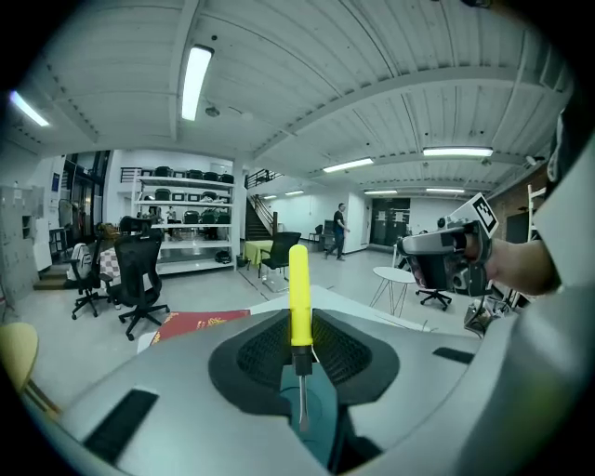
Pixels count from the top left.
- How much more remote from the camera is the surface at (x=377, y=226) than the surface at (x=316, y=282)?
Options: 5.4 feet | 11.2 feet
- 11.2 feet
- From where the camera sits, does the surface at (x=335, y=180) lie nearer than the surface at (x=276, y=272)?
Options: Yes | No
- No
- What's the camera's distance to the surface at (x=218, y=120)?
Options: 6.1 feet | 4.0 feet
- 6.1 feet
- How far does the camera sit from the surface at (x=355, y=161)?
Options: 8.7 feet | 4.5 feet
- 8.7 feet
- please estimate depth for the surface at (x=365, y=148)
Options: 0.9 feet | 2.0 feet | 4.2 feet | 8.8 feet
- 8.8 feet
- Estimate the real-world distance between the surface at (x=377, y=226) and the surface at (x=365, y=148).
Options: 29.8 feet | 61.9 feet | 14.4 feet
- 14.4 feet
